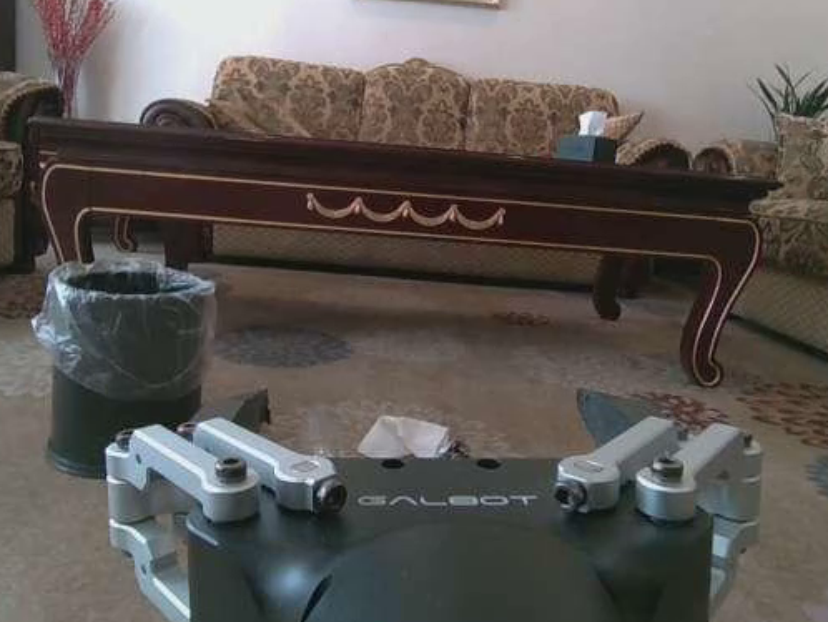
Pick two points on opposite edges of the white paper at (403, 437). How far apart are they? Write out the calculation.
Real size ≈ 13.3 cm
Opposite edges: (364, 437), (448, 437)
Size in the image = 448 - 364 = 84 px
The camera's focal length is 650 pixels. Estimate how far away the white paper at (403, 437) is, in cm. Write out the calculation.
Distance = focal length × real size / size in the image = 650 × 13.3 / 84 = 102.9 cm
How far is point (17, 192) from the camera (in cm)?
201.7
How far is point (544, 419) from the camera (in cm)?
124.7
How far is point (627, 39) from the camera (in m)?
3.443
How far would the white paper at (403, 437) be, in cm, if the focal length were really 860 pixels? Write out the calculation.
Distance = focal length × real size / size in the image = 860 × 13.3 / 84 = 136.2 cm
